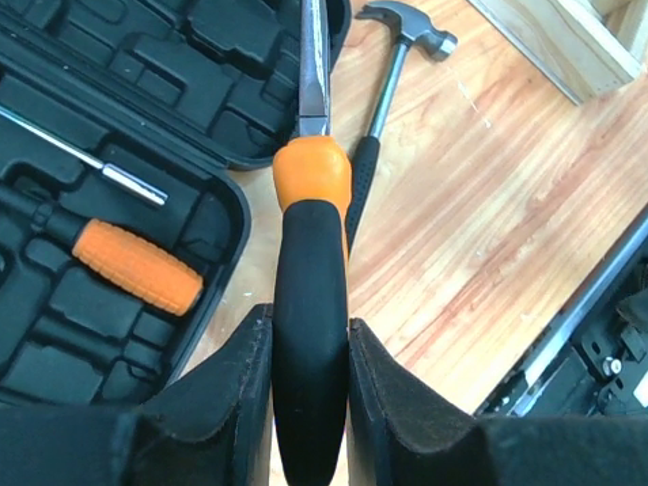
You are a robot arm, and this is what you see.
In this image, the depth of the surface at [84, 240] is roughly 9.7 inches.
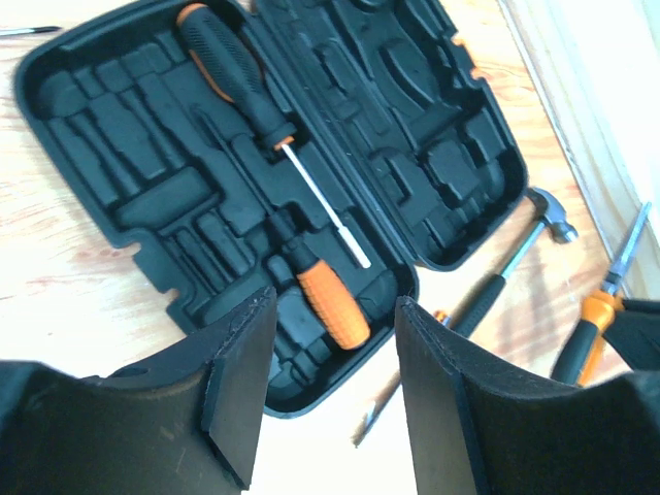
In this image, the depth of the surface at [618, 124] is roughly 14.9 inches.
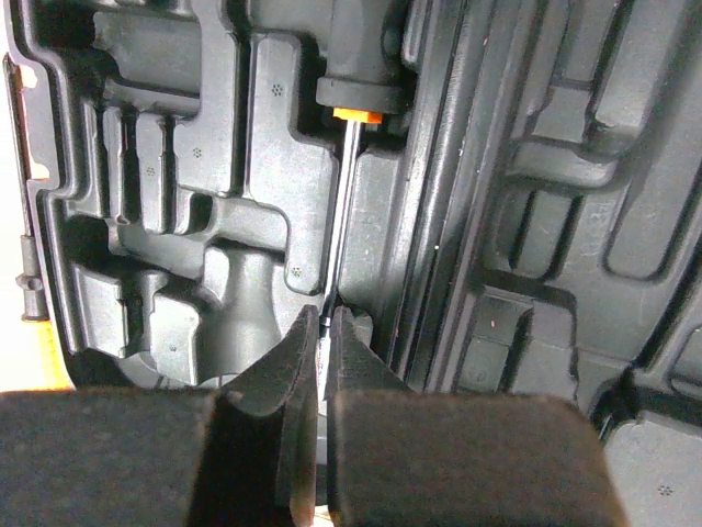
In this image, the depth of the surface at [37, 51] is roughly 4.9 inches.
